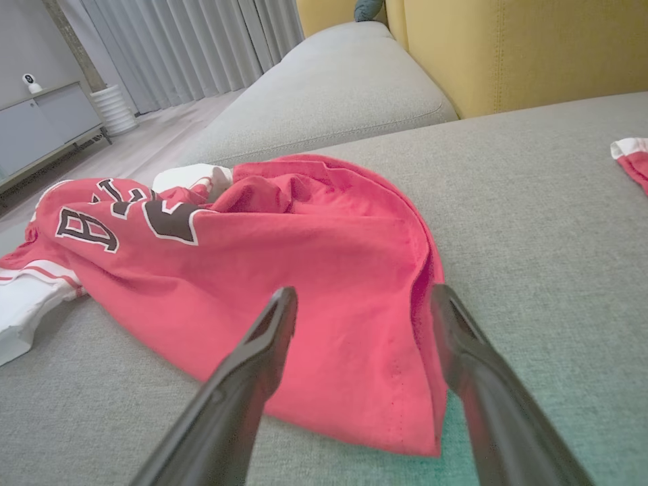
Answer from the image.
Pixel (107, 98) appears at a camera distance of 305.0cm.
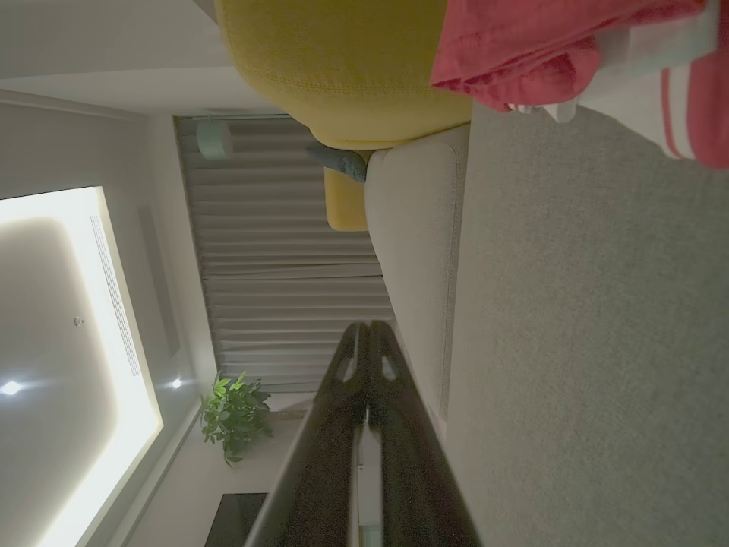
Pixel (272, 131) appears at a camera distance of 356.3cm.
